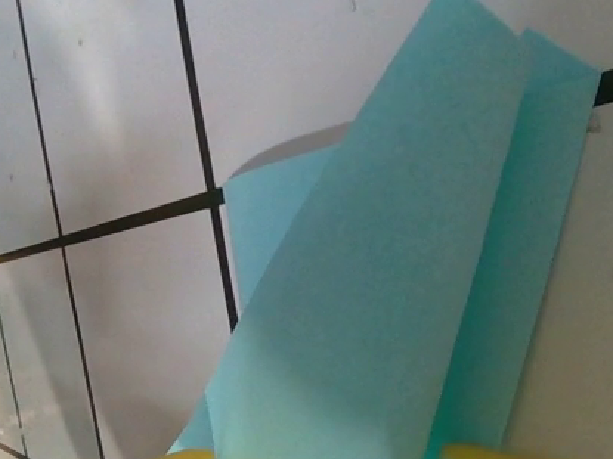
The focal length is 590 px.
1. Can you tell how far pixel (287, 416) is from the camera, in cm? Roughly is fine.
around 9 cm
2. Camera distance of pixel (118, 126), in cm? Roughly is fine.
around 17 cm
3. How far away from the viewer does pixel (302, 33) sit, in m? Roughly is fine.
around 0.11 m
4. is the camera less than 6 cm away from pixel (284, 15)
no
